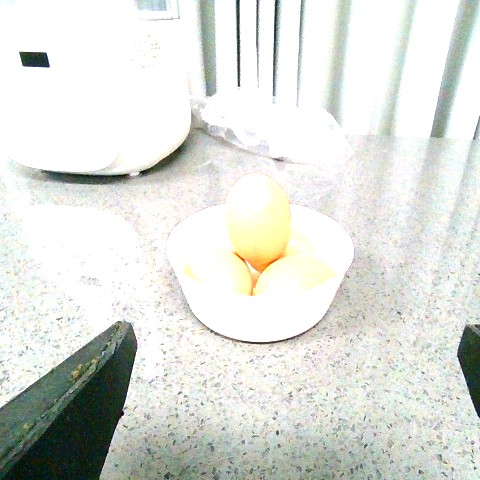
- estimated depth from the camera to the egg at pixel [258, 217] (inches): 9.2
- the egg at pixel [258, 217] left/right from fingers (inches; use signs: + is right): -0.3
